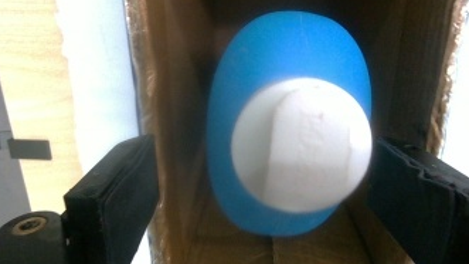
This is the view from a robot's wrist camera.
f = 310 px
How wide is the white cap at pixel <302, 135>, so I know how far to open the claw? About 3.0 cm.
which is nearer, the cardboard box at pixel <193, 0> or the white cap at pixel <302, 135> The white cap.
